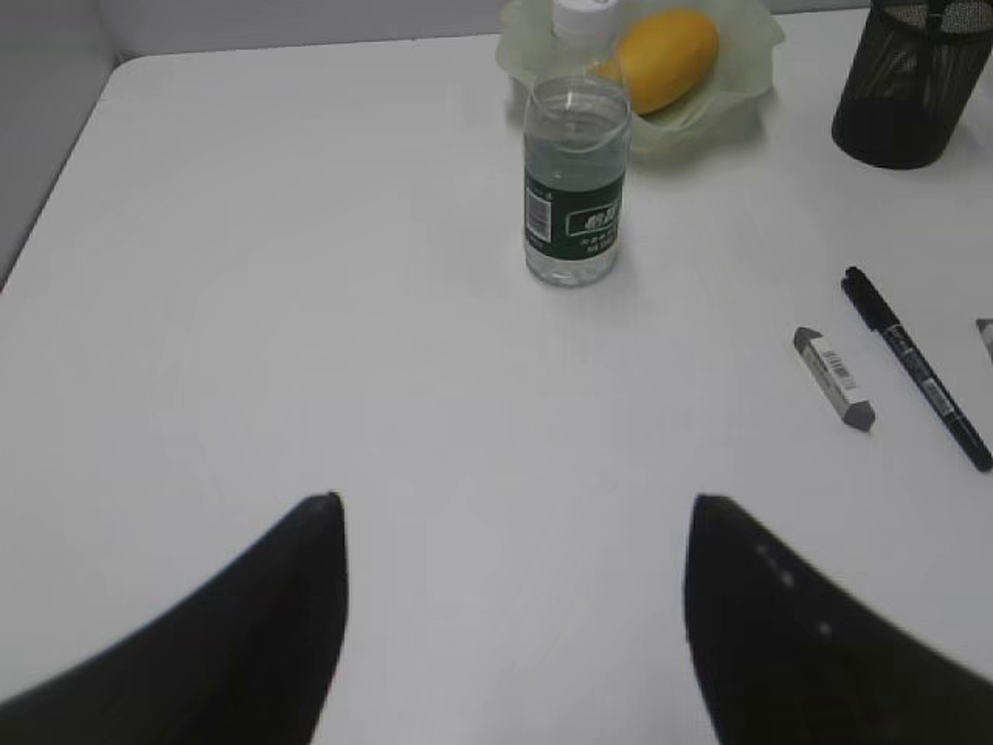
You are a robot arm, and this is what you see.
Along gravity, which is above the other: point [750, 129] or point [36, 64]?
Point [36, 64].
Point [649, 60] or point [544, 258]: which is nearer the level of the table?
Point [544, 258].
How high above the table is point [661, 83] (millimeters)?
37 millimeters.
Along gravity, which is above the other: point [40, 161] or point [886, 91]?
Point [886, 91].
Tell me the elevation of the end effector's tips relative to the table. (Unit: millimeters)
230 millimeters.
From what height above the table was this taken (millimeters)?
345 millimeters.
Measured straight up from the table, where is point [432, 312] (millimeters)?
0 millimeters.
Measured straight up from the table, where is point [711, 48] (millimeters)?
35 millimeters.
